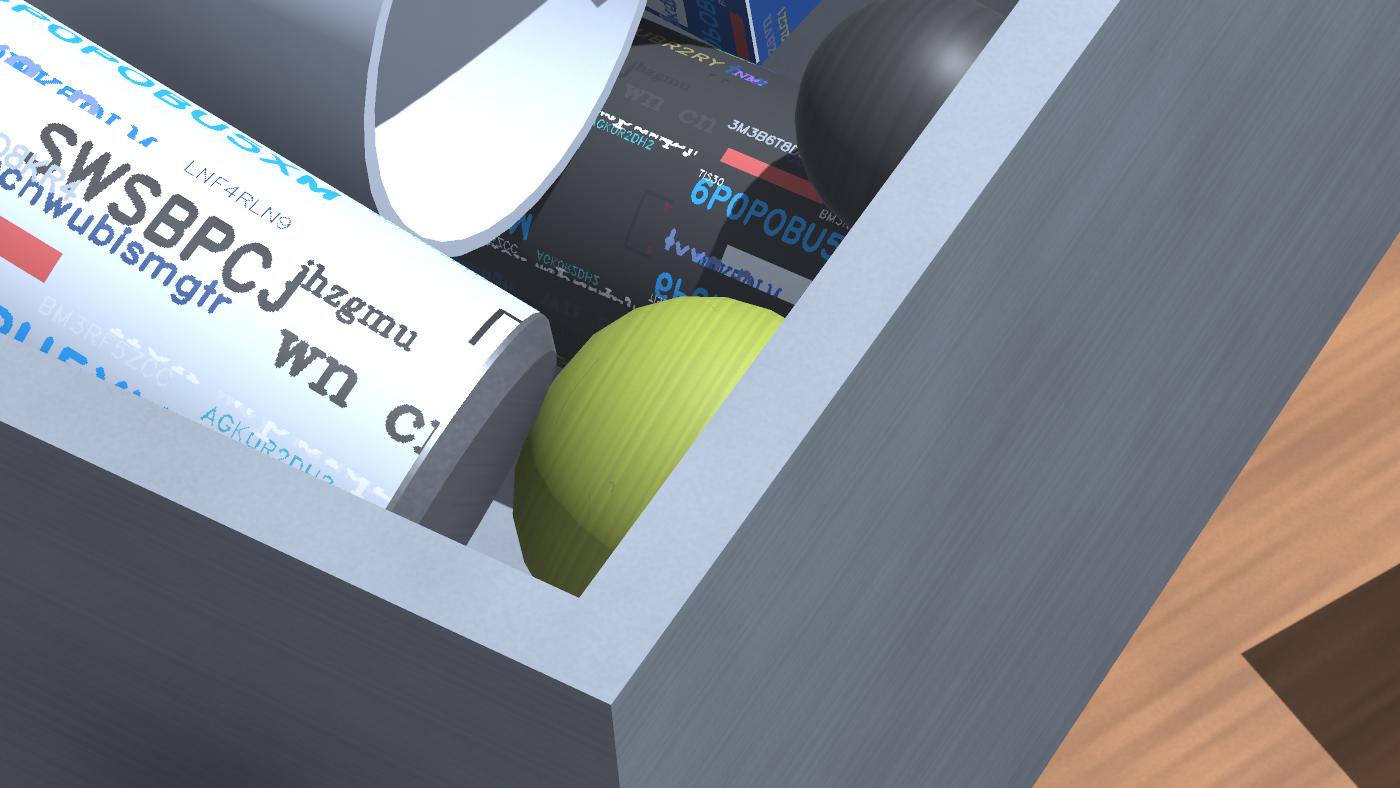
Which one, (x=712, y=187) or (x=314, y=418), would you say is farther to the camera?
(x=712, y=187)

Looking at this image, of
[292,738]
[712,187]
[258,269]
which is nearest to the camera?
[292,738]

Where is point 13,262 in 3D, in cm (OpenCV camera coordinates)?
(-10.5, -2.0, 84.1)

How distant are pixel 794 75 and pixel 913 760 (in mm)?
200

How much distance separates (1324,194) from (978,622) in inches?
4.87

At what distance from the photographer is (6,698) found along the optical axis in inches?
32.82

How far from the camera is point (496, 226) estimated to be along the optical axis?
0.92 meters

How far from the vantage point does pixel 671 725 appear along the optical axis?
758mm

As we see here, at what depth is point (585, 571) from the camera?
88.2 cm

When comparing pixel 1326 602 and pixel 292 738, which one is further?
pixel 1326 602

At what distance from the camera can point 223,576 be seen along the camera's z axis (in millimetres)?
767

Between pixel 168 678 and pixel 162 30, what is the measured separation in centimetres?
13.4

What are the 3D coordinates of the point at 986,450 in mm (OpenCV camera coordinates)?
(43, 9, 834)

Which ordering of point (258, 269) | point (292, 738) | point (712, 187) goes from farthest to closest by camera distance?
1. point (712, 187)
2. point (258, 269)
3. point (292, 738)

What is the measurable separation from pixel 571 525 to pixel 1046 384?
0.08 metres

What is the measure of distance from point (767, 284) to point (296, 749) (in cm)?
16.2

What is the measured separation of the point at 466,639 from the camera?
0.74 metres

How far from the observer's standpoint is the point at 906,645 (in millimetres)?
836

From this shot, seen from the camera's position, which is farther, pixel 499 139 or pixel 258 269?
pixel 499 139

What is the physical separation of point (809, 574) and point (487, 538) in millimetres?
184

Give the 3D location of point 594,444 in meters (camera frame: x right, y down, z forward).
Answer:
(-0.017, 0.008, 0.878)

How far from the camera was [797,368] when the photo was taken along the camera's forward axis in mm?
768

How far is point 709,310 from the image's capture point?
0.89m
